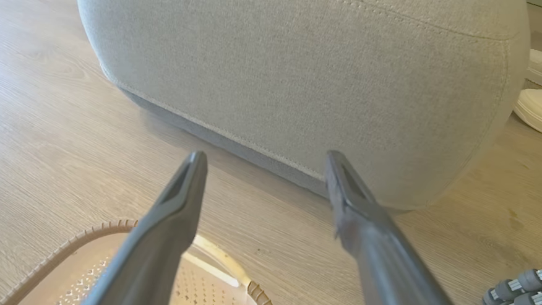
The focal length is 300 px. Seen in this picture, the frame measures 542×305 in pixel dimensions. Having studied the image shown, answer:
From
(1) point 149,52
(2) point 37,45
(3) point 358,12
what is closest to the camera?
(3) point 358,12

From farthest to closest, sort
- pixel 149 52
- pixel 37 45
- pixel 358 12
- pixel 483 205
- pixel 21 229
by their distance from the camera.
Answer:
pixel 37 45, pixel 483 205, pixel 21 229, pixel 149 52, pixel 358 12

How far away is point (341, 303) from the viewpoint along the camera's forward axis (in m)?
0.424

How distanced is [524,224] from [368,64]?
0.484 m

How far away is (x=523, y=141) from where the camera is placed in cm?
66.2

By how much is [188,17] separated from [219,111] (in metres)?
0.124

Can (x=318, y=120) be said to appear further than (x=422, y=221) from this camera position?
No

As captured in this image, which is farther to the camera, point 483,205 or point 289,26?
point 483,205

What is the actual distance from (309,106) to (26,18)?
2.991 ft

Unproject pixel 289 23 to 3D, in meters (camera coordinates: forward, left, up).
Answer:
(0.281, -0.018, 0.123)

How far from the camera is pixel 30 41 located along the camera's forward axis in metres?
0.728

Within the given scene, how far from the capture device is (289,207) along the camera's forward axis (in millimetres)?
507

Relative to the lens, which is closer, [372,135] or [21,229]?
[372,135]

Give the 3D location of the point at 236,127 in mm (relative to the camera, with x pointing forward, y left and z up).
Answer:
(413, 47, 34)

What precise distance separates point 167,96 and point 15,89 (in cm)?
43.2

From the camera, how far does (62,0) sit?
2.835 feet

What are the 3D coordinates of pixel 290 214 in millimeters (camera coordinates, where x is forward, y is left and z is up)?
(500, -31, -99)

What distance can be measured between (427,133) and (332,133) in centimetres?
9.4

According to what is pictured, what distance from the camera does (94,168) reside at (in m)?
0.524

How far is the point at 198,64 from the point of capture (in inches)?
14.21

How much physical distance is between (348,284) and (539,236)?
36.2cm

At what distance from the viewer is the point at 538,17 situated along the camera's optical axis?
109.8cm

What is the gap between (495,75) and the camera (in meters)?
0.252
